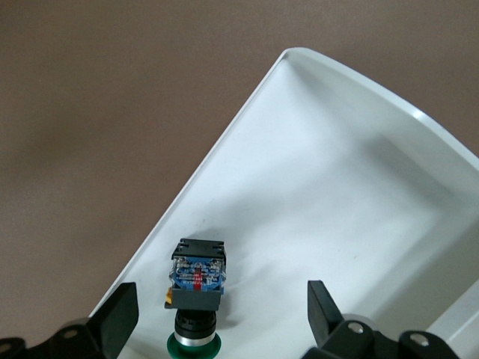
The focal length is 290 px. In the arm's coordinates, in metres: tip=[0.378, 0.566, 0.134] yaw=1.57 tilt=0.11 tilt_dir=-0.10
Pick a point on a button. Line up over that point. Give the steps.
Button: at (196, 273)
Spot straight below the gripper: (225, 256)
Error right in the image ≈ -0.020 m
Error up in the image ≈ -0.008 m
Image right, in the arm's axes = (cos(yaw), sin(yaw)) = (cos(1.57), sin(1.57)) = (0.001, 1.000)
Image up, in the arm's axes = (-sin(yaw), cos(yaw)) = (-1.000, 0.001)
Move = error right × image right + error up × image up = -0.020 × (0.001, 1.000) + (-0.008) × (-1.000, 0.001) = (0.008, -0.020) m
Goal = tip + move = (0.378, 0.566) + (0.008, -0.020) = (0.386, 0.546) m
Length of the move = √(0.008² + (-0.020)²) = 0.022 m
Lined up before moving (within 0.02 m)? 0.022 ≥ 0.02, so no
